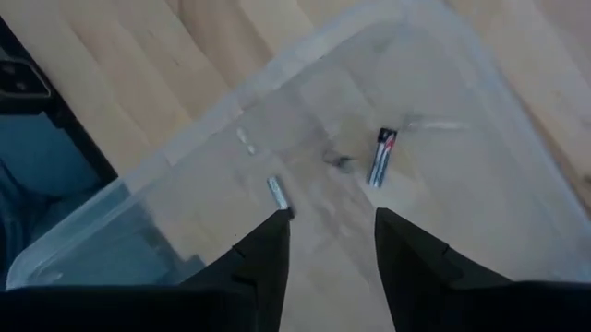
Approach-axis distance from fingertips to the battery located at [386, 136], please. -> 13.9 cm.
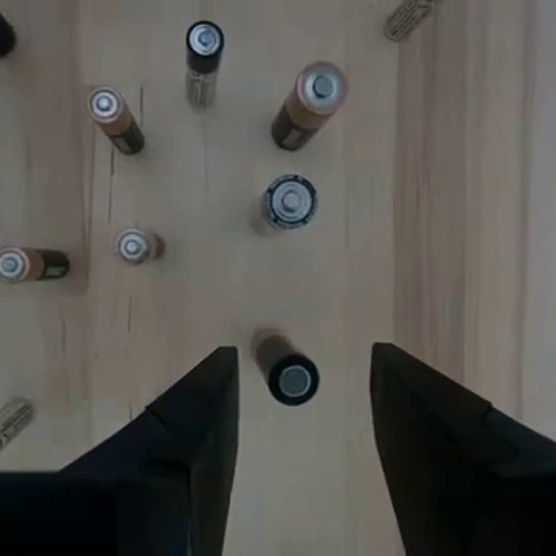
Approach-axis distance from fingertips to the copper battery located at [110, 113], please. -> 4.3 cm.
